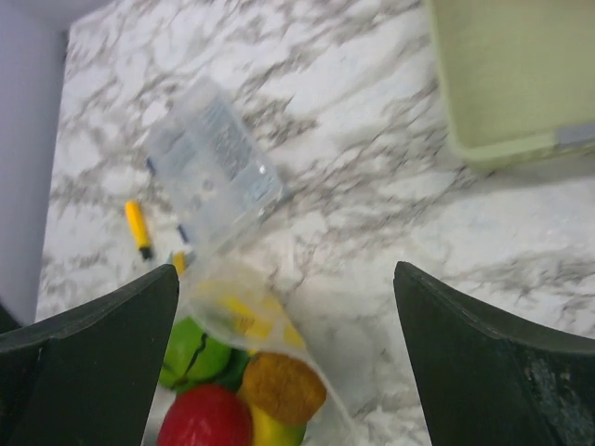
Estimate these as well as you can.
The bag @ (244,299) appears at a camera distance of 338 millimeters.
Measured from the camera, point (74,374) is 80 millimeters away.
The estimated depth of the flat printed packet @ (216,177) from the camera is 479 millimeters.
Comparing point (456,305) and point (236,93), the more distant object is point (236,93).
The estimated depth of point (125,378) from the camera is 103 millimeters.
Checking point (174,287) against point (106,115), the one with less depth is point (174,287).
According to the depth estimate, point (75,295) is 590 millimeters from the camera.
